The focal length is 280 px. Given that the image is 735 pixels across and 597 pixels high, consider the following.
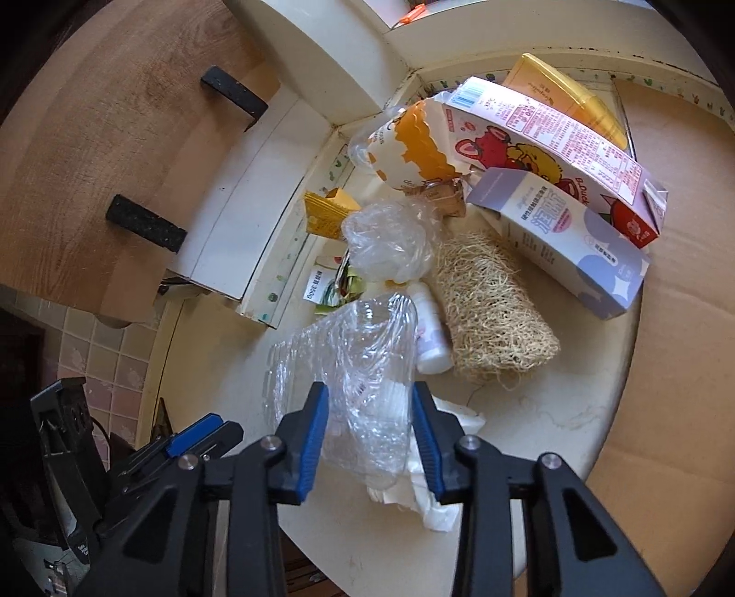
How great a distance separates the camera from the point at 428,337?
0.162 meters

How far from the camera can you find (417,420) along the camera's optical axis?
0.099 metres

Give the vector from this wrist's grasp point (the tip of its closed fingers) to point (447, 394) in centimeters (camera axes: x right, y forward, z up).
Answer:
(4.9, 4.0, -1.4)

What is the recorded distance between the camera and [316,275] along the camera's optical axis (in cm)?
26.1

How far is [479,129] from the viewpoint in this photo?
0.121 meters

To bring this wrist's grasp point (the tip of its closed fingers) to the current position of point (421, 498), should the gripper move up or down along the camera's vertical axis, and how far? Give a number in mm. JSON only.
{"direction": "down", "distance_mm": 60}

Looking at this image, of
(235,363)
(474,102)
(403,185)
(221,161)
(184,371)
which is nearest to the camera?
(474,102)

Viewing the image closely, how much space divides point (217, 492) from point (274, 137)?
1.110ft

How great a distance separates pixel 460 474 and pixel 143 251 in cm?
26.6

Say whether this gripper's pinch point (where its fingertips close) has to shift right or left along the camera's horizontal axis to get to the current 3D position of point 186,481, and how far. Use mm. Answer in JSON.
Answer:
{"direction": "left", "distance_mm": 51}

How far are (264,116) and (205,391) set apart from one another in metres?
0.410

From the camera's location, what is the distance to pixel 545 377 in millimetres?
134

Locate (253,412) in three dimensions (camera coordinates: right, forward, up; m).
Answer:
(-0.131, 0.289, -0.111)

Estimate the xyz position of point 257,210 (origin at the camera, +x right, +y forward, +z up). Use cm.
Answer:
(-12.5, 28.5, 11.9)

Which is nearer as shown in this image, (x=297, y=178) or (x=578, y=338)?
(x=578, y=338)

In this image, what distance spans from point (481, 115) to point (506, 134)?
0.017 m

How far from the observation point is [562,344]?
0.133m

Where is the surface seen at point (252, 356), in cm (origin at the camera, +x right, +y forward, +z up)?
(-14.3, 32.3, -5.0)

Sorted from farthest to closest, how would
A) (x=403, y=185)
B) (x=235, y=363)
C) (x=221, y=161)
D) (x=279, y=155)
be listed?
(x=235, y=363) → (x=279, y=155) → (x=221, y=161) → (x=403, y=185)

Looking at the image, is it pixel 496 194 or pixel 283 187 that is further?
pixel 283 187

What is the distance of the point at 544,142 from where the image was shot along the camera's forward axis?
0.100 m

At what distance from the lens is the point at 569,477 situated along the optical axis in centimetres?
5.4

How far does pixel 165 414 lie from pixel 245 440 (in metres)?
0.429

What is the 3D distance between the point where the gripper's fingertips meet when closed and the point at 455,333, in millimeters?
53

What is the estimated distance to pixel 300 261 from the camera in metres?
0.317

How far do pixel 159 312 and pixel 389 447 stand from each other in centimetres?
75.9

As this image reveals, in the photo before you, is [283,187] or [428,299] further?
[283,187]
